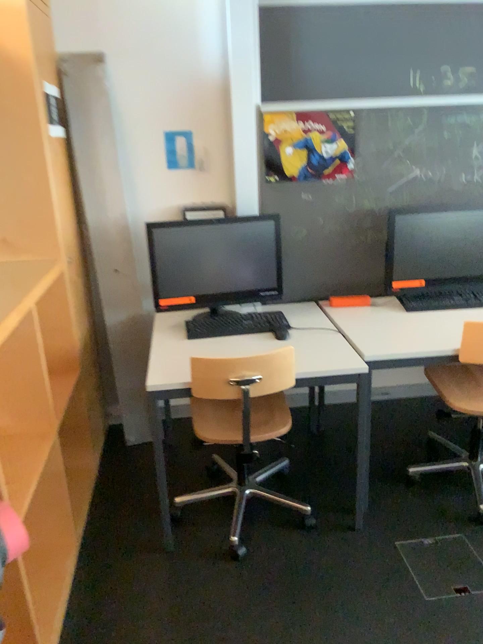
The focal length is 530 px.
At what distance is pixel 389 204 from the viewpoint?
2.62m

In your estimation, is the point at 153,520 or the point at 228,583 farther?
the point at 153,520

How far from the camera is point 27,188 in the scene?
2.16 meters

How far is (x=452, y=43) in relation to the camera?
2.51m

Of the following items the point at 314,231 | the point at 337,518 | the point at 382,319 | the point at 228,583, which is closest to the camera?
the point at 228,583

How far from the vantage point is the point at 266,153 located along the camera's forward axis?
249 cm

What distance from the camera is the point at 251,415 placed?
2084 mm

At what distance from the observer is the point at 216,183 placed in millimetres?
2744

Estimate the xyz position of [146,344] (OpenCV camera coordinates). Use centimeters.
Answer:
(-47, 15, 268)

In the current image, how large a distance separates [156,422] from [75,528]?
0.52 metres

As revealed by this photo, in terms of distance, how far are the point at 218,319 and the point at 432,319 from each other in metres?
0.96

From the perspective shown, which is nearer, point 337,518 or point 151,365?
point 151,365

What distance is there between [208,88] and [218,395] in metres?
1.56

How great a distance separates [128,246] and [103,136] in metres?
0.53

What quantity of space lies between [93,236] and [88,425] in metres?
0.91

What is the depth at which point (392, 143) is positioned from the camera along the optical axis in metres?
2.51

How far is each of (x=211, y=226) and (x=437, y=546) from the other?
1.58m

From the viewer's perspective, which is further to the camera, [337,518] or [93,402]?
[93,402]

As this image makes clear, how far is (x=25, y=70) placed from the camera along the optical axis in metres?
2.03

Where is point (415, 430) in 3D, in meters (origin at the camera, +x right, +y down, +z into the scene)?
(0.93, 0.62, 2.85)

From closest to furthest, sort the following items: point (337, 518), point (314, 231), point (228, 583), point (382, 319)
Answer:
1. point (228, 583)
2. point (337, 518)
3. point (382, 319)
4. point (314, 231)

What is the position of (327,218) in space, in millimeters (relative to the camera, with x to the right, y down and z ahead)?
(420, -466, 2594)

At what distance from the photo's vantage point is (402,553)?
2.05 m
